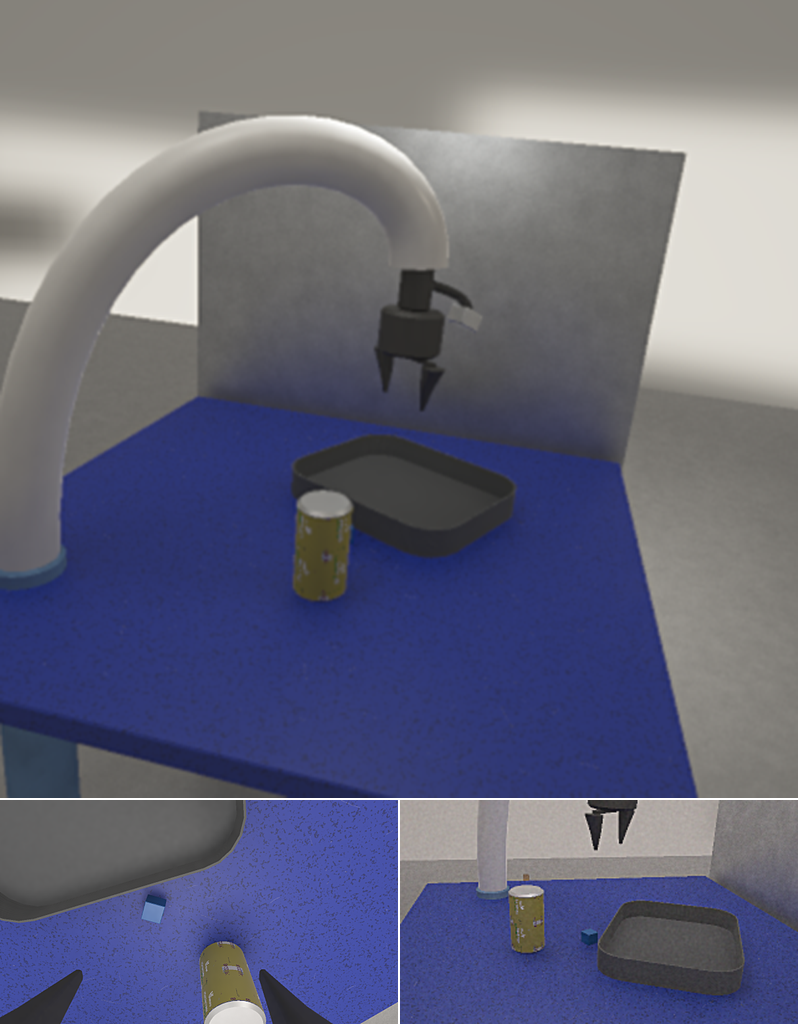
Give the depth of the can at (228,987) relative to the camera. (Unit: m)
0.278 meters
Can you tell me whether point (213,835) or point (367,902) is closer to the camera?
Point (213,835)
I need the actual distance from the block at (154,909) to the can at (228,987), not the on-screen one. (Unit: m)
0.126 meters
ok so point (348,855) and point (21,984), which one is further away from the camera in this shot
Point (21,984)
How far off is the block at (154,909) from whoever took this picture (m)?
0.314 meters
